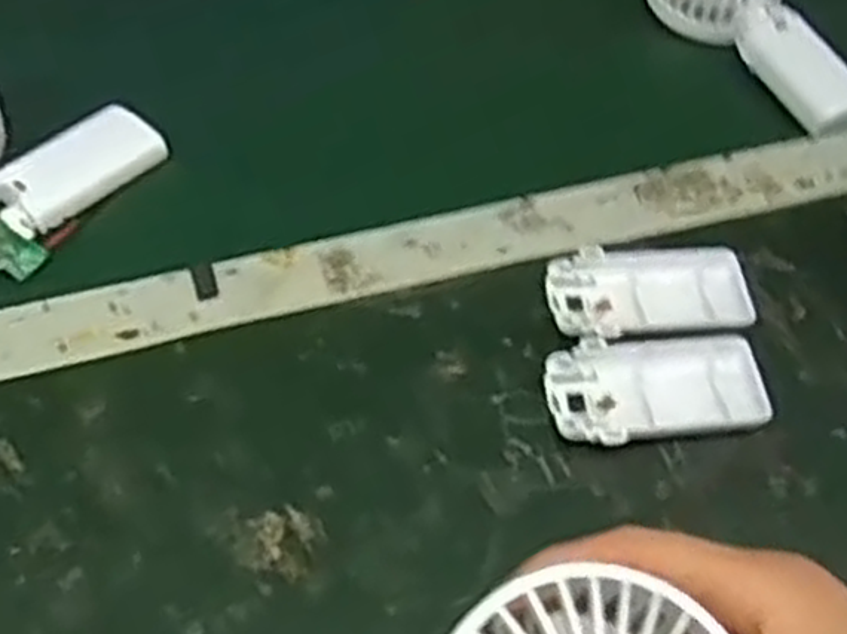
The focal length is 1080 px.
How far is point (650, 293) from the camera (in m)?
0.505
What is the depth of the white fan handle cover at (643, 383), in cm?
47.3
